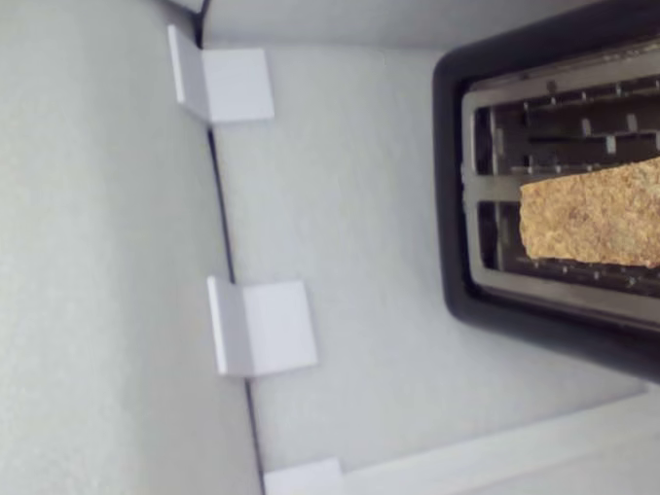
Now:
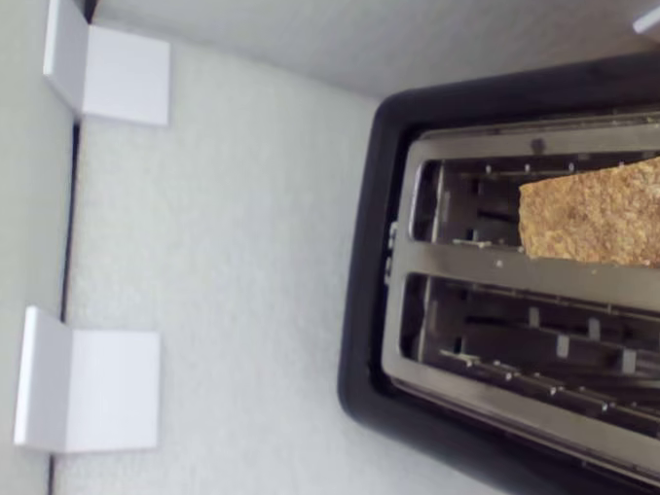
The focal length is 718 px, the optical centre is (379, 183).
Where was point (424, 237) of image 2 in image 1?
[487, 171]
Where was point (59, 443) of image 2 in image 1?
[250, 369]
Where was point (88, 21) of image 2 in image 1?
[199, 48]
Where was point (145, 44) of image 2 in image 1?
[245, 55]
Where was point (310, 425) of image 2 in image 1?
[432, 330]
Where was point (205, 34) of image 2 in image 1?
[288, 34]
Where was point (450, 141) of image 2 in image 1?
[493, 89]
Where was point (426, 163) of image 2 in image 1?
[478, 110]
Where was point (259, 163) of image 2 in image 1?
[352, 130]
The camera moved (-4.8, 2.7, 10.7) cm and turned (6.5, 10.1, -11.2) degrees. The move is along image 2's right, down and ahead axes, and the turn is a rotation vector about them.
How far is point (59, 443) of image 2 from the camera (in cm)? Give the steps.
In image 1: (250, 369)
Lens distortion: small
Corrected for the turn = (250, 369) rotated by (-6.5, -10.1, 11.2) degrees = (61, 427)
Disparity in y = 427 - 443 = -16 px
Pixels from centre = 427 - 183 = 244 px
Depth = (focal length * move down - pixels from centre * move ahead) / disparity = (718 * 2.7 - 244 * 10.7) / (-16) = (1938.6 - 2610.8) / (-16) = -672.2 / (-16) = 42.0 cm
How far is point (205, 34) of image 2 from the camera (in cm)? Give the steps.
In image 1: (288, 34)
Lens distortion: small
Corrected for the turn = (288, 34) rotated by (-6.5, -10.1, 11.2) degrees = (183, 86)
Disparity in y = 86 - 34 = 52 px
Pixels from centre = 86 - 183 = -97 px
Depth = (focal length * move down - pixels from centre * move ahead) / disparity = (718 * 2.7 - (-97) * 10.7) / 52 = (1938.6 - (-1037.9)) / 52 = 2976.5 / 52 = 57.2 cm
